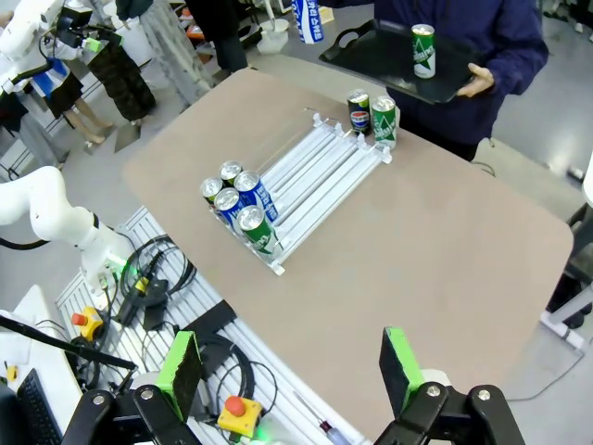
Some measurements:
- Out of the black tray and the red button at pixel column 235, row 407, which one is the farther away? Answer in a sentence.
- When the black tray and the red button at pixel column 235, row 407 are compared by camera distance, the farther is the black tray.
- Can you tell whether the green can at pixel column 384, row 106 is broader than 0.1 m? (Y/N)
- N
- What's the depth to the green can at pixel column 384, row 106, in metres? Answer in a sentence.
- The camera is separated from the green can at pixel column 384, row 106 by 0.68 m.
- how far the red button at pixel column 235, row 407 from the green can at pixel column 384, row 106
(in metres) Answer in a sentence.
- The distance of the red button at pixel column 235, row 407 from the green can at pixel column 384, row 106 is about 0.71 m.
